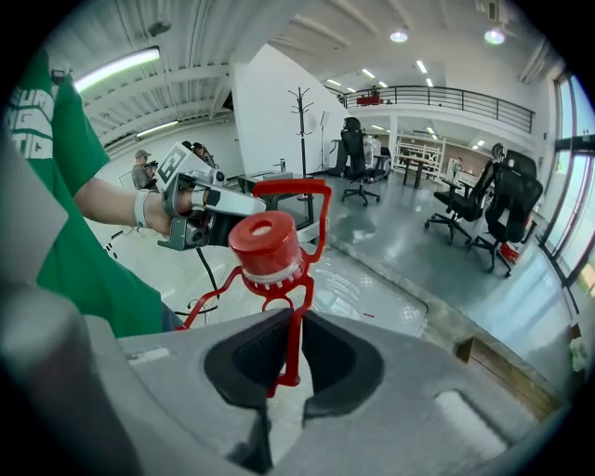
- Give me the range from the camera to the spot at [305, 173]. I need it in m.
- 2.11 metres
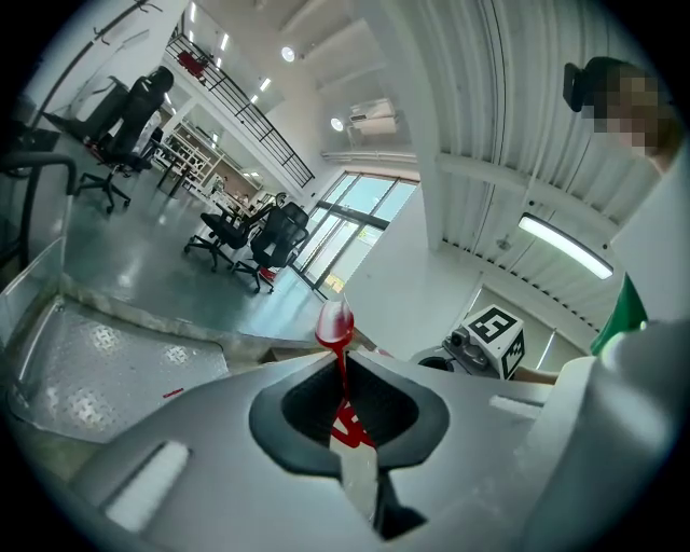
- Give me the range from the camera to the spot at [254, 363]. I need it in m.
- 1.24 metres
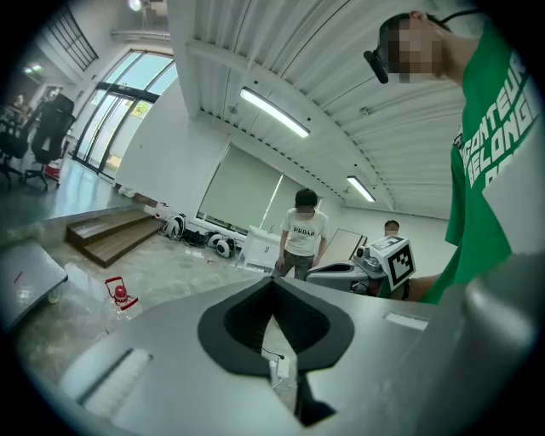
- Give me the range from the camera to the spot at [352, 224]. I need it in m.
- 4.14 metres
